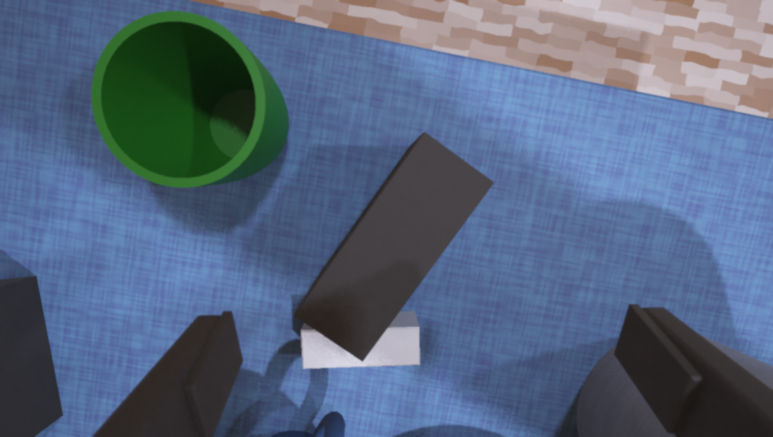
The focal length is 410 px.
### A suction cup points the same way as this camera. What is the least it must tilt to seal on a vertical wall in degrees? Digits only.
84

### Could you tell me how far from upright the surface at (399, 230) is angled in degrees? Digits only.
90

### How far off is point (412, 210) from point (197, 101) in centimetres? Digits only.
13.1

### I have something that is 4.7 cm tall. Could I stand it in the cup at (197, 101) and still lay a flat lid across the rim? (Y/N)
Y

